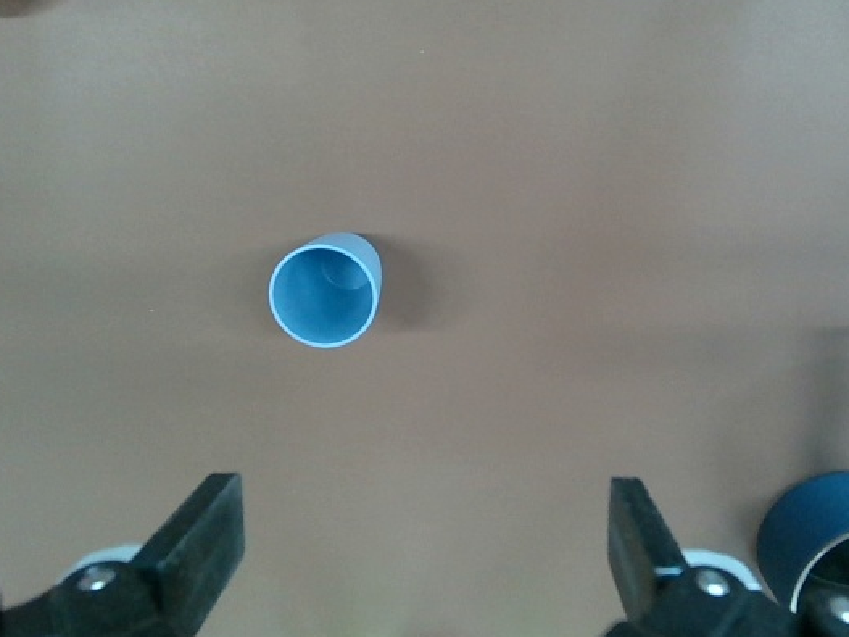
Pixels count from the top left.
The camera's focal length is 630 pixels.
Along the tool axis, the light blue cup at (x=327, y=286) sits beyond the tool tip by 39 cm.
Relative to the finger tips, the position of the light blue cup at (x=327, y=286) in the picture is higher.
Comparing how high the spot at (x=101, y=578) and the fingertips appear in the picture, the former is lower.
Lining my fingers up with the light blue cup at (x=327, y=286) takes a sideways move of 11 cm to the left.
